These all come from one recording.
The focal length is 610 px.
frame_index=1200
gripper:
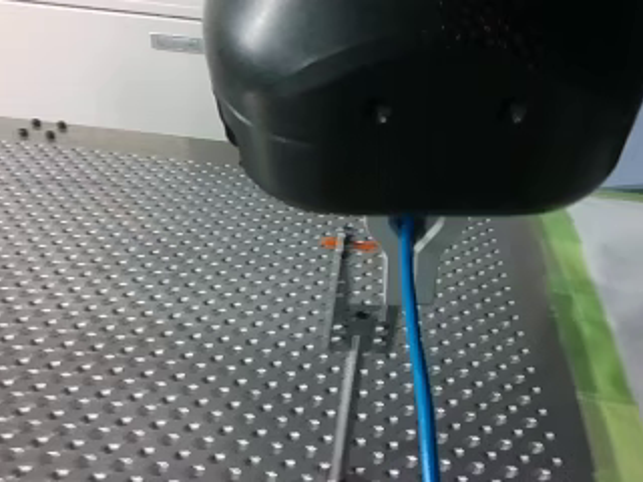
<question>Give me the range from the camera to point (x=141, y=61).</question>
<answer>116.4 centimetres</answer>
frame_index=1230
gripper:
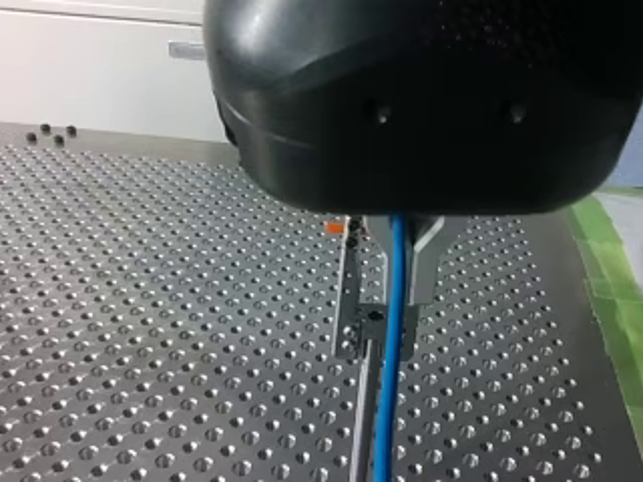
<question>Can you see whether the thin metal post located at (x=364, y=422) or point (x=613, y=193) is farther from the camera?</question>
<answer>point (x=613, y=193)</answer>
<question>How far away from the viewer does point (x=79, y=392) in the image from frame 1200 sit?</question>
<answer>38.7 centimetres</answer>
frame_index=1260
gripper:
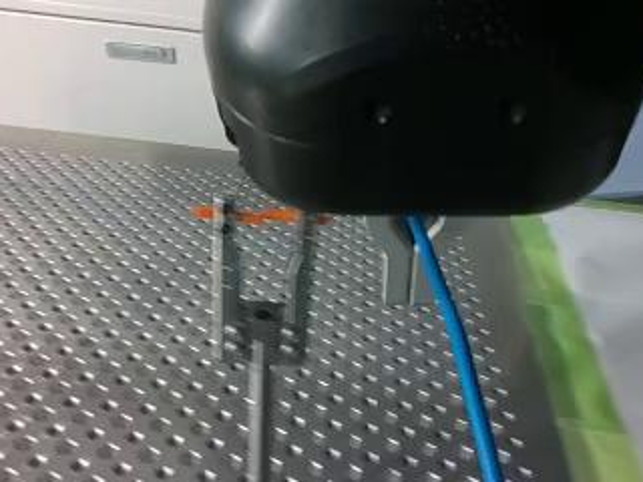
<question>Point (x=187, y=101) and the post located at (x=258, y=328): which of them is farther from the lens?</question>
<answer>point (x=187, y=101)</answer>
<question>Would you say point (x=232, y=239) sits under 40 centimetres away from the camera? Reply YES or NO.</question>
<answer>YES</answer>
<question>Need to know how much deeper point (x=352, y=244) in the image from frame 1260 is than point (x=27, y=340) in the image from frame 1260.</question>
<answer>13.8 centimetres</answer>
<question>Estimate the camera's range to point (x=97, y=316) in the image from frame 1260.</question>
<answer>40.1 centimetres</answer>
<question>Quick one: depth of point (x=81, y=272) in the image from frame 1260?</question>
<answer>44.5 centimetres</answer>
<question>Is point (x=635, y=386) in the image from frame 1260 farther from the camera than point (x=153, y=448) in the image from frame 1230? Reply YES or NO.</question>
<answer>YES</answer>
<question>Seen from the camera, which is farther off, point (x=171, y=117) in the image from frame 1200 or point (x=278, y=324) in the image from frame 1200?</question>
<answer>point (x=171, y=117) in the image from frame 1200</answer>
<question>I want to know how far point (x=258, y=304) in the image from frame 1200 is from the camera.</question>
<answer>47.3 centimetres</answer>
